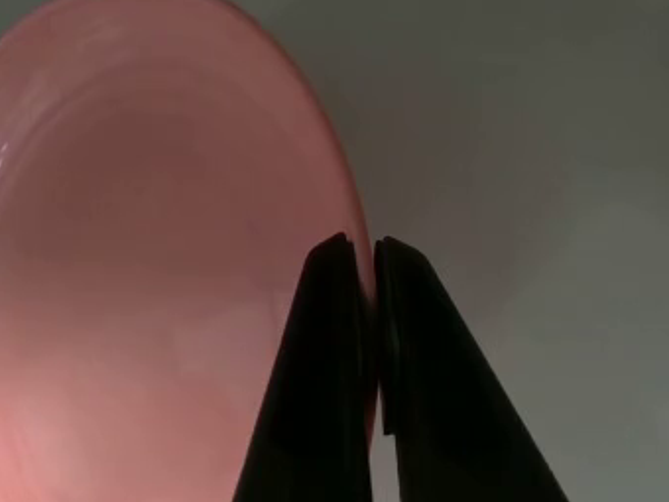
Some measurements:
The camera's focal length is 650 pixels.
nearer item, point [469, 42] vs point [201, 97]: Point [201, 97].
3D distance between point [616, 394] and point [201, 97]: 13.6 cm.
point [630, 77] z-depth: 21.9 cm.
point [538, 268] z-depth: 19.7 cm.
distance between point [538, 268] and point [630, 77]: 7.8 cm.
